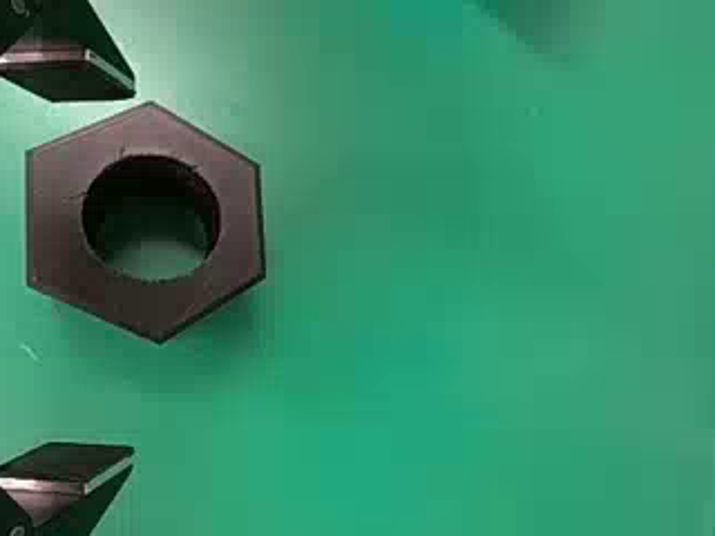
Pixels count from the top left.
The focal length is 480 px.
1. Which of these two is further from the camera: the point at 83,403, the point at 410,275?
The point at 410,275.
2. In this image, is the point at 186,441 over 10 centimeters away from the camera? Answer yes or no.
Yes.
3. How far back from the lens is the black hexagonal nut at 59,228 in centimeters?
~17.6 centimeters.
